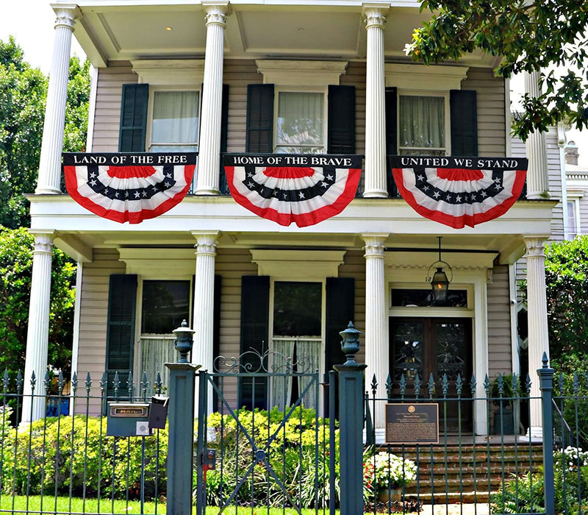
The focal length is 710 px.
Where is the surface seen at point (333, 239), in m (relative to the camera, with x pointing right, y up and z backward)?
(0.78, 0.36, -14.20)

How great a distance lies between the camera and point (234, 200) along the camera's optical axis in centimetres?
1222

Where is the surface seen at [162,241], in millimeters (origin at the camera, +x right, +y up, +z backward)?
(-2669, 320, -14391)

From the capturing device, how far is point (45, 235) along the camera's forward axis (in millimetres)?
12453

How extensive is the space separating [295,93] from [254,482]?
27.3ft

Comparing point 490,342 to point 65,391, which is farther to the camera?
point 65,391

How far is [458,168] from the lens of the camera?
11.7 meters

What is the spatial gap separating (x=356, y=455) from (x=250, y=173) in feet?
19.7

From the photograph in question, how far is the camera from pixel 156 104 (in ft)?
49.9

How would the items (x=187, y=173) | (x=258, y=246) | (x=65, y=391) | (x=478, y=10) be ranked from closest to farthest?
(x=478, y=10) < (x=187, y=173) < (x=258, y=246) < (x=65, y=391)

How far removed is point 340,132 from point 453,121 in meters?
2.38

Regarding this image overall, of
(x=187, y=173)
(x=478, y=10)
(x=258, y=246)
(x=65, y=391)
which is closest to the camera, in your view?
(x=478, y=10)

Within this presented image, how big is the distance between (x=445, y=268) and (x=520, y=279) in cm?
432

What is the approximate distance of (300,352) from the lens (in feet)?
47.6

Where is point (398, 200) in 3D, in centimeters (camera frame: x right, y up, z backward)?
(178, 98, -1220)

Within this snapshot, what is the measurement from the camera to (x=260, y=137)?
14.6 metres

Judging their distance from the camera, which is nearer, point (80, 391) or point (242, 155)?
point (242, 155)

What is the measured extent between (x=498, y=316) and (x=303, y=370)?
13.8 feet

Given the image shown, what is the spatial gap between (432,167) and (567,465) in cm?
497

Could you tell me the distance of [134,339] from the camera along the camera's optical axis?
14.5m

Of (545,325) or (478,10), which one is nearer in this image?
(478,10)

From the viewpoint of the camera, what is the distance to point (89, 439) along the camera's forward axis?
34.9 feet

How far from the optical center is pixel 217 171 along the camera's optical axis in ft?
40.9
